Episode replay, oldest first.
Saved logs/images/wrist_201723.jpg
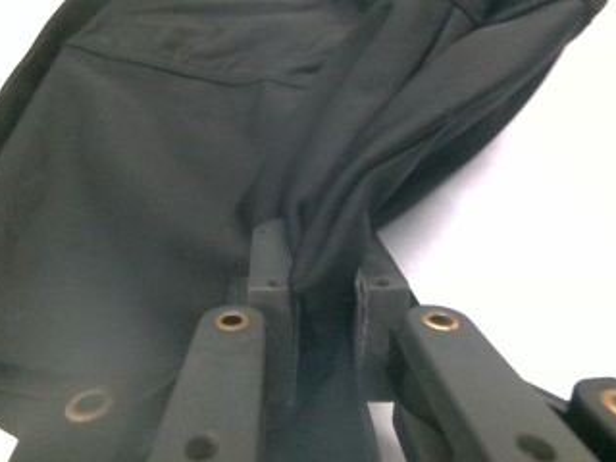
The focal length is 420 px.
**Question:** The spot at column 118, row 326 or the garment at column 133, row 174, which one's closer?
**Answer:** Of the garment at column 133, row 174 and the spot at column 118, row 326, the camera is closer to the spot at column 118, row 326.

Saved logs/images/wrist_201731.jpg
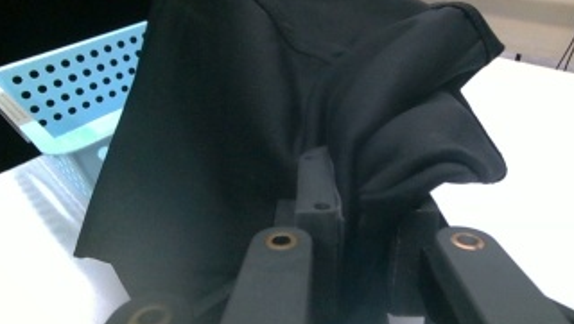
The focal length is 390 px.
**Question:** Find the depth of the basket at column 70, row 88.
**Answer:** The basket at column 70, row 88 lies at roughly 16.2 in from the camera.

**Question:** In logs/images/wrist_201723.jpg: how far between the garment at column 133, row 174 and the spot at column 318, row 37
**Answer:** The 3D distance between the garment at column 133, row 174 and the spot at column 318, row 37 comes to 4.1 in.

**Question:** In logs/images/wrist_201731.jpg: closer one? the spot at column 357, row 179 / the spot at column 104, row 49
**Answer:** Depth-wise, of the spot at column 357, row 179 and the spot at column 104, row 49, the nearer is the spot at column 357, row 179.

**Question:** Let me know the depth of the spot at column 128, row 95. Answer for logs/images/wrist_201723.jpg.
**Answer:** The camera sees the spot at column 128, row 95 at a depth of 7.2 in.

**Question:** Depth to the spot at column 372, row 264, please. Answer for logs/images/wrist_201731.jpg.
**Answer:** From where the picture was taken, the spot at column 372, row 264 is about 3.5 in away.

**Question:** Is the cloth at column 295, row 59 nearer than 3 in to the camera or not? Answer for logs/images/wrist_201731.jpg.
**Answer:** no

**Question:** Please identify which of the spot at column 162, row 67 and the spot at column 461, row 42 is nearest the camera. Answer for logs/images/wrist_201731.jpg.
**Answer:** Between the spot at column 461, row 42 and the spot at column 162, row 67, the nearer to the camera turns out to be the spot at column 461, row 42.

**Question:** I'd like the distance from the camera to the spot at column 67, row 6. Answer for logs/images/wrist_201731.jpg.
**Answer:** In camera coordinates, the spot at column 67, row 6 has a depth of 34.6 in.

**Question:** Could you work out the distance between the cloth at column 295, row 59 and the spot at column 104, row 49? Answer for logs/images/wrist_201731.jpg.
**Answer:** The estimated distance from the spot at column 104, row 49 to the cloth at column 295, row 59 is 13.5 in.

